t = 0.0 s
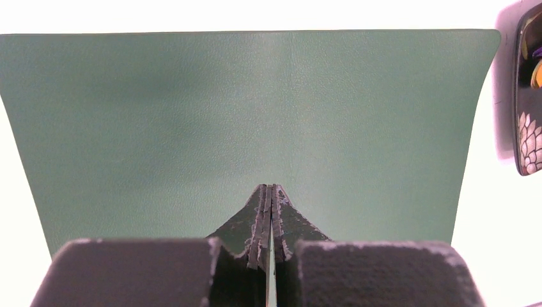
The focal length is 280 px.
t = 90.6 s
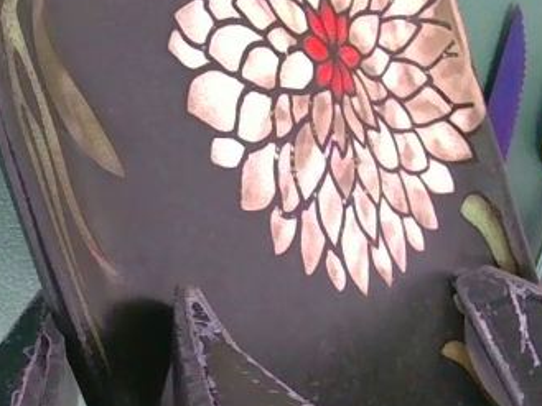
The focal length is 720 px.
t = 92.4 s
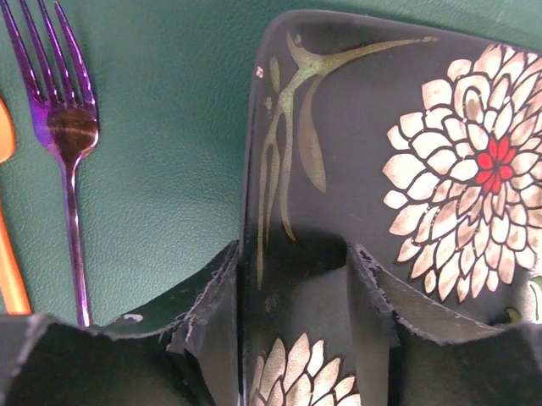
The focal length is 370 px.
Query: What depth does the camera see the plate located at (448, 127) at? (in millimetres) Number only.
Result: 140
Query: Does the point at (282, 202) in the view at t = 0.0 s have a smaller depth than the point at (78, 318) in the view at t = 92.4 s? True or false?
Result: true
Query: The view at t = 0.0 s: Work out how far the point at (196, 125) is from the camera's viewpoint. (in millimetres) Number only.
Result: 244
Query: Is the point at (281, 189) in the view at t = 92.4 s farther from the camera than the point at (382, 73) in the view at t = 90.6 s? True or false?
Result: false
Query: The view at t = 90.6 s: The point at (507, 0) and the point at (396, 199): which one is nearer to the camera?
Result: point at (396, 199)
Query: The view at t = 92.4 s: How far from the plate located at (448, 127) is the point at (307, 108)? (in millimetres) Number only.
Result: 60
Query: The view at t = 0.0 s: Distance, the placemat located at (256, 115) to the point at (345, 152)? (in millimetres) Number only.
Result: 101
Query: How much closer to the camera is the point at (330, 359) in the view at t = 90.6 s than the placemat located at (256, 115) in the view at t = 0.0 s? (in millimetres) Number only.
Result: 74
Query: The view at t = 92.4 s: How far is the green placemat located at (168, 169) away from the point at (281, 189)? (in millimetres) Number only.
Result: 52
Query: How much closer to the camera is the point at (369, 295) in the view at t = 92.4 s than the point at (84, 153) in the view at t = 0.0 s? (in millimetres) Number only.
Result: 139
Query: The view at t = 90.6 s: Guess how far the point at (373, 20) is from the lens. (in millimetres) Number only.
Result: 210
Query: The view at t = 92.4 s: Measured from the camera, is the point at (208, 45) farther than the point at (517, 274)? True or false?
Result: false
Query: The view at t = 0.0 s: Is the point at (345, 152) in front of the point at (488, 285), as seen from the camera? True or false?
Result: true
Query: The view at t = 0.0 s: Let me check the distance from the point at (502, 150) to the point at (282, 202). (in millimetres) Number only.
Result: 360
